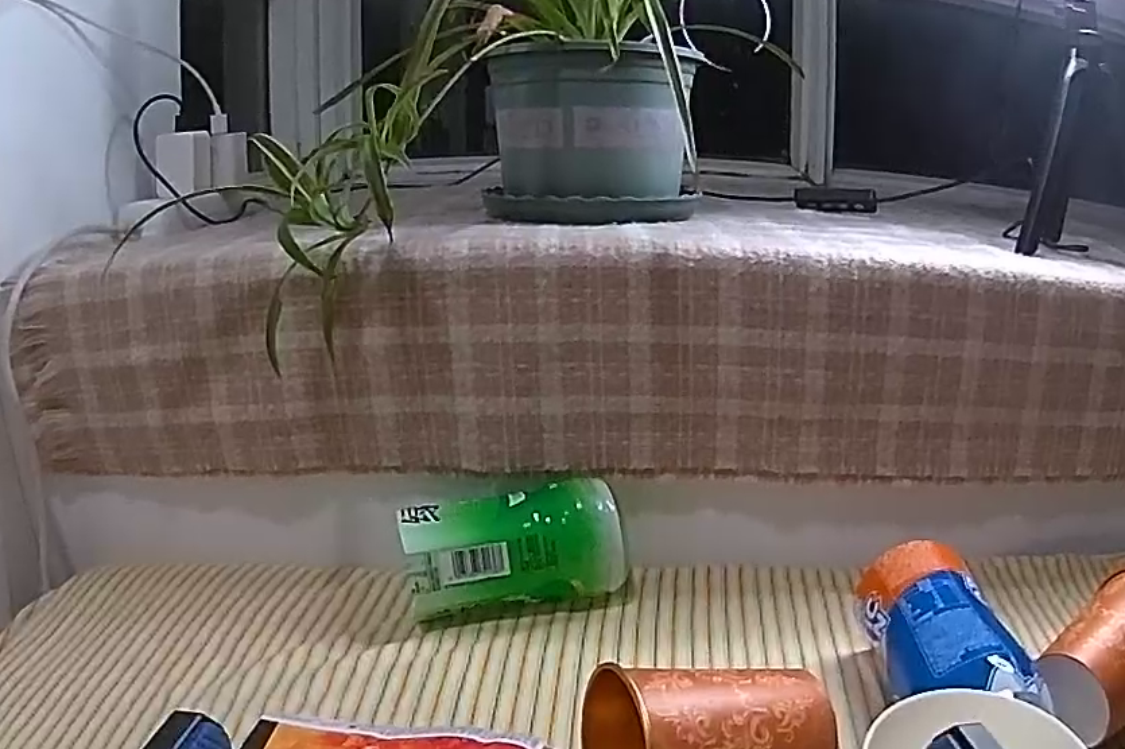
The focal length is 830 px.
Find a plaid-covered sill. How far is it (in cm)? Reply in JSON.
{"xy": [675, 354], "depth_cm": 45.3}
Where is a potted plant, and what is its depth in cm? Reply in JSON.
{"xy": [588, 112], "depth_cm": 49.0}
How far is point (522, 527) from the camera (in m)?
0.441
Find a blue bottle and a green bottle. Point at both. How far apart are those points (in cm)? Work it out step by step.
Blue bottle: pixel (945, 637), depth ≈ 32.8 cm
Green bottle: pixel (520, 550), depth ≈ 43.9 cm
Offset across the image ≈ 18.9 cm
Depth offset = 43.9 − 32.8 = 11.1 cm
Total distance = √(offset across the image² + depth offset²) = √(18.9² + 11.1²) = 21.9 cm
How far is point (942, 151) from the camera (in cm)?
111.2
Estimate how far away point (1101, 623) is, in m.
0.336
